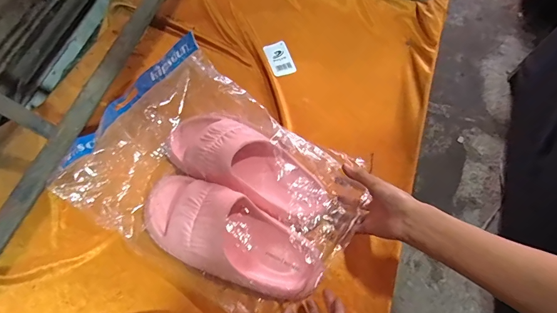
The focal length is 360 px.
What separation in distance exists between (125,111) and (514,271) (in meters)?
0.518

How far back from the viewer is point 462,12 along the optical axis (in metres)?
1.740

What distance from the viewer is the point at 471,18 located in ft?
5.656

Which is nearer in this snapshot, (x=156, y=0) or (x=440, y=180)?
(x=156, y=0)

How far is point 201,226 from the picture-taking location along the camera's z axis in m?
0.465

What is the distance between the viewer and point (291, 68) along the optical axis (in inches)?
27.10

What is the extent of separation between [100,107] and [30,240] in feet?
0.794

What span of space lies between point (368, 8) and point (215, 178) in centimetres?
48.5

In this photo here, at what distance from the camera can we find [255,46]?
0.704 meters

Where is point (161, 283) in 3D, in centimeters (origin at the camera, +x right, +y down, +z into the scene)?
(-16.7, 18.0, 50.1)

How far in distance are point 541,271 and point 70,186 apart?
0.534 meters

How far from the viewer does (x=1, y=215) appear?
0.418 meters

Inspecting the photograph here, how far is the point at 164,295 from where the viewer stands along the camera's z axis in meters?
0.496

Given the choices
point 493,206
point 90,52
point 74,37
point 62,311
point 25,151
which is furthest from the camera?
point 493,206

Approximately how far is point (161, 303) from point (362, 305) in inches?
10.98

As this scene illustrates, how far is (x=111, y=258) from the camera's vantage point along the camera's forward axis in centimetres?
50.9

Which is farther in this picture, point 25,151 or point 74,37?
point 74,37

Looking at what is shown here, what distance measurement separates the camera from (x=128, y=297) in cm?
48.8

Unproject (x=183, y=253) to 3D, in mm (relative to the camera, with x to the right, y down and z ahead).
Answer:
(-132, 134, 488)

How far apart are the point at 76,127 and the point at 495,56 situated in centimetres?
169.8

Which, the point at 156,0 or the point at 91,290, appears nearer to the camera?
the point at 91,290

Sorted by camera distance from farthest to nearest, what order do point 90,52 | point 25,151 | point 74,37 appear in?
point 74,37 > point 90,52 > point 25,151

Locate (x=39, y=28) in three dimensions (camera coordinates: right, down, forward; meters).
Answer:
(-0.455, -0.243, 0.657)
